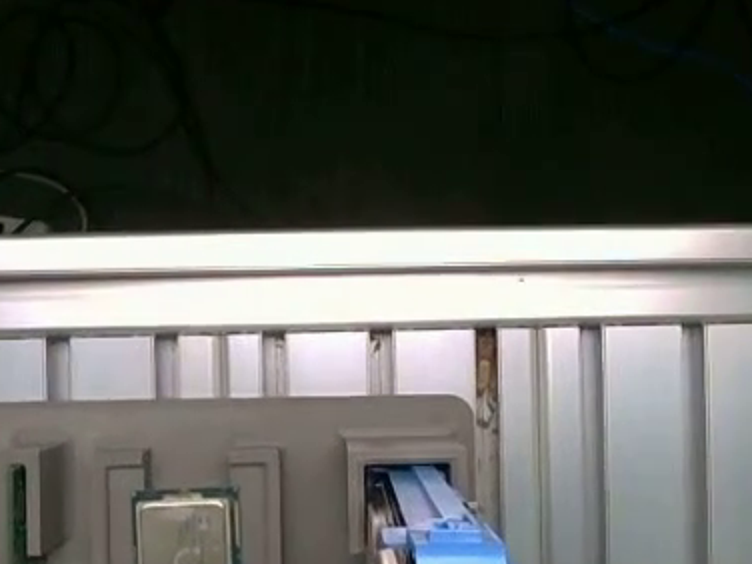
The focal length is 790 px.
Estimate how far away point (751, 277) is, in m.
0.304
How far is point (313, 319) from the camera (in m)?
0.297
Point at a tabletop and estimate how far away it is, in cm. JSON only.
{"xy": [743, 511], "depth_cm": 30.3}
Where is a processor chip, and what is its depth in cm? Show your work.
Location: (187, 545)
Edge pixels: (135, 545), (239, 541)
Size in the image = √((239 − 135)² + (545 − 541)²) = 104 px
True size ≈ 3.6 cm
Depth = focal length × true size / size in the image = 790 × 3.6 / 104 = 27.3 cm
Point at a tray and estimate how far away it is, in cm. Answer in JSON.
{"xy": [303, 431], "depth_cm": 28.8}
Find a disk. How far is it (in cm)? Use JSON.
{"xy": [433, 531], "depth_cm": 16.1}
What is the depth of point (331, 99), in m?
1.135
